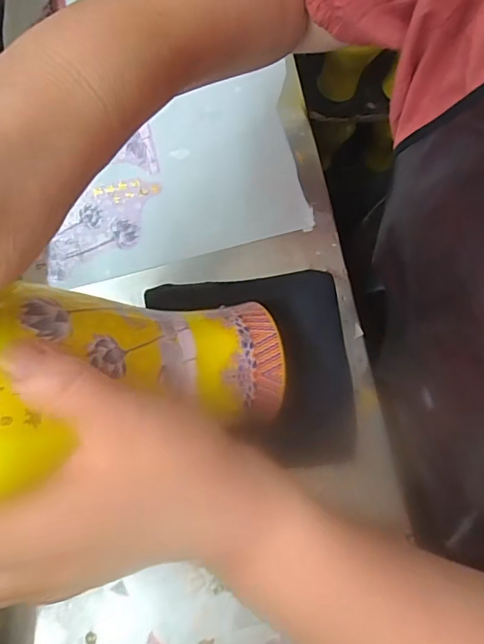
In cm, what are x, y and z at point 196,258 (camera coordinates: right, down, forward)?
(-3.7, -5.6, 40.3)

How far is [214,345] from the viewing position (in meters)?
0.27

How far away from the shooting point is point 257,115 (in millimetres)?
429

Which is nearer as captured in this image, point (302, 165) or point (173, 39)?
point (173, 39)

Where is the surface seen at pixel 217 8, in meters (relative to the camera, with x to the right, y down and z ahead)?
(-0.012, -0.152, 0.214)

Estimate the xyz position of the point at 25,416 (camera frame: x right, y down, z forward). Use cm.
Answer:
(-8.4, 3.4, 20.7)

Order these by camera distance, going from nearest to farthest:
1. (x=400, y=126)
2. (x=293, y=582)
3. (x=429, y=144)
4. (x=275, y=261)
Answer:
(x=293, y=582) → (x=429, y=144) → (x=400, y=126) → (x=275, y=261)

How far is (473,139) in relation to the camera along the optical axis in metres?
0.22

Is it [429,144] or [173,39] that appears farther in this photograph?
[429,144]

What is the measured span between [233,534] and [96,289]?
9.33 inches

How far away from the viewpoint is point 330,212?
415 mm

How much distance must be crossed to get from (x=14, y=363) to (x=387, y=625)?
185 millimetres

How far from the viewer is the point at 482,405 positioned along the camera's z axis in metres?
0.27

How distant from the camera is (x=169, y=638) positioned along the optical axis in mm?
356

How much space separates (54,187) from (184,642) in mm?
305

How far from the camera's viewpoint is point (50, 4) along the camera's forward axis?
46.7 centimetres

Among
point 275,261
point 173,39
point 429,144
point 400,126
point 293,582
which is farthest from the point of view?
point 275,261

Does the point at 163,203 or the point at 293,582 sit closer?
the point at 293,582

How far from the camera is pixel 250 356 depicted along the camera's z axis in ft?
0.89

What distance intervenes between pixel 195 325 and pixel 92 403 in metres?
0.08

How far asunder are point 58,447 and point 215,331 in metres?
0.09

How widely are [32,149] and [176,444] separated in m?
0.12

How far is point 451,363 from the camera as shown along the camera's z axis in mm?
286
